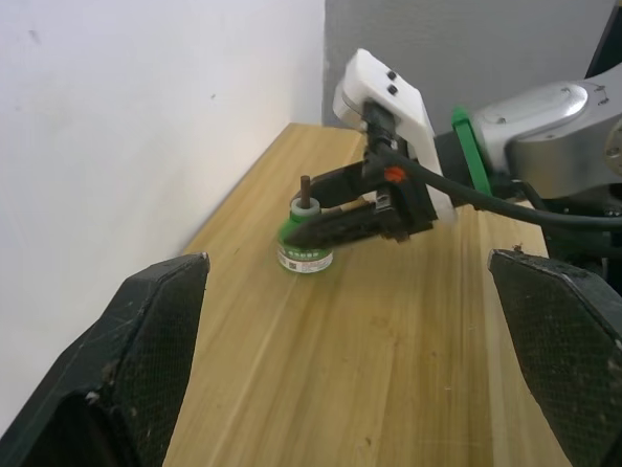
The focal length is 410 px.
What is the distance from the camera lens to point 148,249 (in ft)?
0.930

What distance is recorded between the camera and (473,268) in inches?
11.82

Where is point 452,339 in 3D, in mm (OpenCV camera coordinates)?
(86, 65, 249)

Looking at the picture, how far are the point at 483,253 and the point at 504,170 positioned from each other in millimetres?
102

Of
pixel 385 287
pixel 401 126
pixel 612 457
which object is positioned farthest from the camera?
pixel 385 287

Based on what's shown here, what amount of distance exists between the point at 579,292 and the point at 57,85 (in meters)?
0.228

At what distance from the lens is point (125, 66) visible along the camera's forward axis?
23.8 cm

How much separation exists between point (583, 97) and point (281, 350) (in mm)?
217

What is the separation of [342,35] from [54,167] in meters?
0.526

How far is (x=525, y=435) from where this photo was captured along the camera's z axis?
0.662 feet

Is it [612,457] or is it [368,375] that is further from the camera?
[368,375]

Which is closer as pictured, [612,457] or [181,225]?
[612,457]

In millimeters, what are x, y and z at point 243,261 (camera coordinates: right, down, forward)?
(-51, 21, 309)

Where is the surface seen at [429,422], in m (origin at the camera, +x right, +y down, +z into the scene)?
(0.060, 0.096, 0.208)

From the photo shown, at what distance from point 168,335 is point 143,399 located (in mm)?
12

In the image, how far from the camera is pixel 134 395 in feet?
0.209

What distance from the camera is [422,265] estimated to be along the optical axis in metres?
0.304

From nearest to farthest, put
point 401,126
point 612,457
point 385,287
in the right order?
point 612,457, point 401,126, point 385,287

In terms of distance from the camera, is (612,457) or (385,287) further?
(385,287)

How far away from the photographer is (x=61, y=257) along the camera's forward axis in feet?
0.706

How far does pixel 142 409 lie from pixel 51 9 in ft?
0.668

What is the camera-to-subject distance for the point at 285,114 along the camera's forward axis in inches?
20.16

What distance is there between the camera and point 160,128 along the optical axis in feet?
0.909
